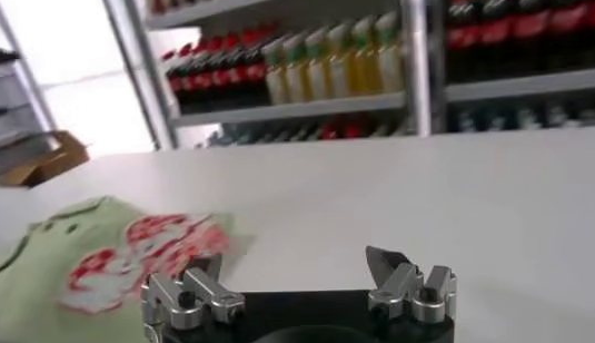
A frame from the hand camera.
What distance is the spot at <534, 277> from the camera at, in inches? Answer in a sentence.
The spot at <534, 277> is at a depth of 12.3 inches.
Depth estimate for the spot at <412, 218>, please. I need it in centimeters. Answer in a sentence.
Looking through the camera, the spot at <412, 218> is about 42.9 centimeters away.
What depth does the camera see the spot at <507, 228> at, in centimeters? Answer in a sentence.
Looking through the camera, the spot at <507, 228> is about 38.0 centimeters away.
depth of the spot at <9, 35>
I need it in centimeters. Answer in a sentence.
The estimated depth of the spot at <9, 35> from the camera is 236.6 centimeters.
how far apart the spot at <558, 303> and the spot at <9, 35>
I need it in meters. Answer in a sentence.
A string stretched from the spot at <558, 303> to the spot at <9, 35> would measure 3.133 meters.
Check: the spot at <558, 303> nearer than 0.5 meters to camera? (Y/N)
Y
